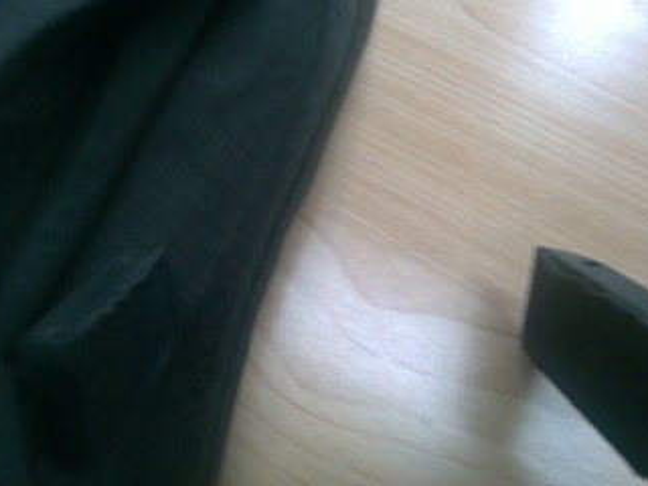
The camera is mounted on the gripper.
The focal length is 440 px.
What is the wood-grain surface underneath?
The dark fabric
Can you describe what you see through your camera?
A dark piece of fabric with a stitched edge lies on a light wood-grain surface, with two dark gripper fingers in view.
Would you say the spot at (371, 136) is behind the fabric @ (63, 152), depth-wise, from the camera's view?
yep
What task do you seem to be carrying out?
I seem to be handling a piece of cloth, perhaps to fold, move or straighten it.
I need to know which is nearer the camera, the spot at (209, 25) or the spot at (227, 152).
spot at (227, 152)
